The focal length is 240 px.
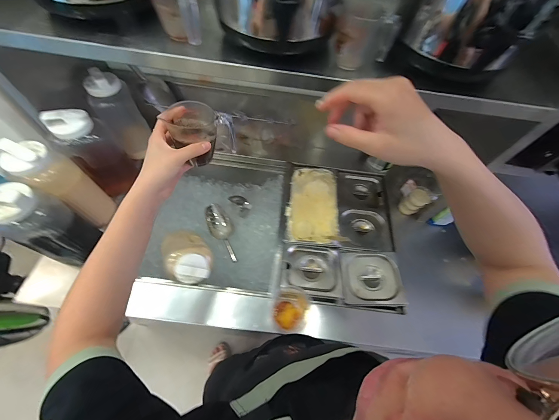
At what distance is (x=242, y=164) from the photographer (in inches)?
36.50

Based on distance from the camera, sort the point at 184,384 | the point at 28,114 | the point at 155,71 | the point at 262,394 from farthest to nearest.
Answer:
the point at 184,384
the point at 155,71
the point at 28,114
the point at 262,394

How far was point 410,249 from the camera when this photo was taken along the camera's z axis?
787 millimetres

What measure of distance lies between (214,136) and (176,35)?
21.3cm

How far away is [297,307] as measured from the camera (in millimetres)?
637

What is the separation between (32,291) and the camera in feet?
2.071

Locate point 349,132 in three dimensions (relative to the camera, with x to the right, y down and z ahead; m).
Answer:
(0.072, -0.080, 0.250)

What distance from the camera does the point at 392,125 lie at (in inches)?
8.93

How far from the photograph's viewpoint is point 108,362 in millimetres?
238

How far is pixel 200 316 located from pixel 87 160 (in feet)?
1.693

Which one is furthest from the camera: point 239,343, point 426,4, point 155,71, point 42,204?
point 239,343

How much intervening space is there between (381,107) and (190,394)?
134.8 centimetres

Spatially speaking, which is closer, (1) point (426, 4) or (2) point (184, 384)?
(1) point (426, 4)

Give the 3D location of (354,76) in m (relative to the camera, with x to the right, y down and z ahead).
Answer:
(0.145, -0.258, 0.466)

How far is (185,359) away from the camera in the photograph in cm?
116.4

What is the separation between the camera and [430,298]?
0.721 meters

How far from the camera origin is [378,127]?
239 mm

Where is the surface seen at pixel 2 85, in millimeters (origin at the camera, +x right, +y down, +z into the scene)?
(-603, -270, 523)

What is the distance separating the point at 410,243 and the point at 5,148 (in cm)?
107.5

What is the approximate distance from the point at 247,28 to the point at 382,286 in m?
0.714

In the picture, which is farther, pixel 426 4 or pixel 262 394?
pixel 426 4

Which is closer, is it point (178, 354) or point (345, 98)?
point (345, 98)

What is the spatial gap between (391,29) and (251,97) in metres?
0.507
